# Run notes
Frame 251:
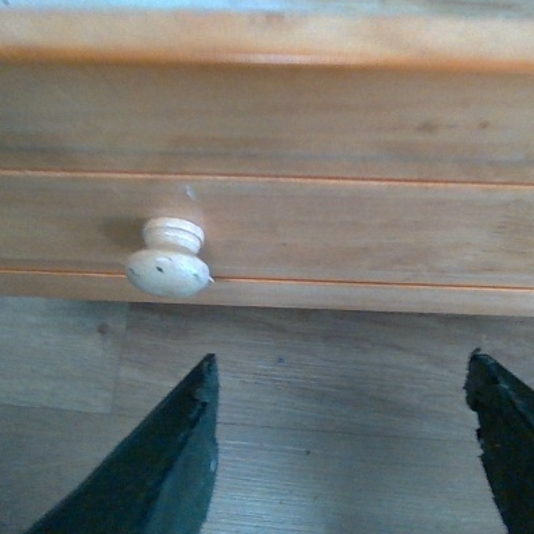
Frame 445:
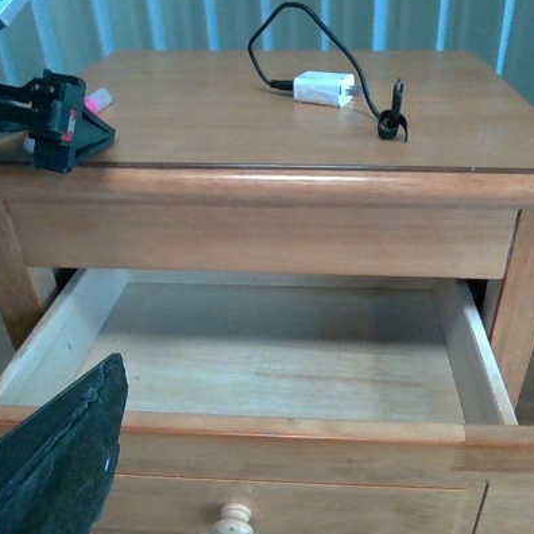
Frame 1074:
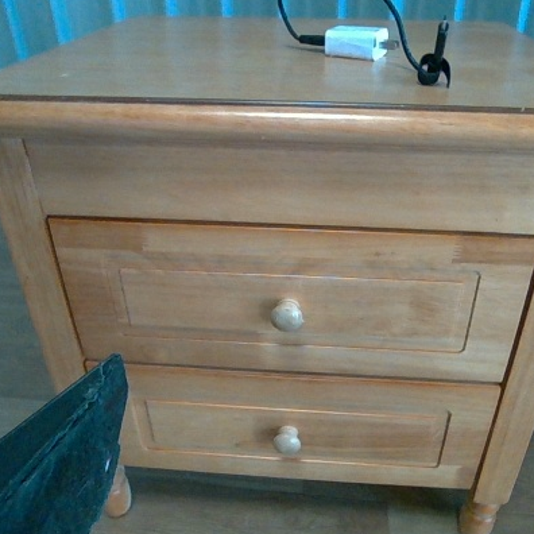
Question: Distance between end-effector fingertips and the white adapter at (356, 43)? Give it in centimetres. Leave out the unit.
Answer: 40.5

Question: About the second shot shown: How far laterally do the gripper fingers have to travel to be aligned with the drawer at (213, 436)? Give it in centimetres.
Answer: left by 5.2

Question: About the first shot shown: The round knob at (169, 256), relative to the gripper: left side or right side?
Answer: left

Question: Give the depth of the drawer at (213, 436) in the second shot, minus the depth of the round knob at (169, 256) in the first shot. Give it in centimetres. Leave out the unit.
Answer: 14.0

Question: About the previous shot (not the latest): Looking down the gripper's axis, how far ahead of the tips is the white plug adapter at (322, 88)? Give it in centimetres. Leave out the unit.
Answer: 40.6

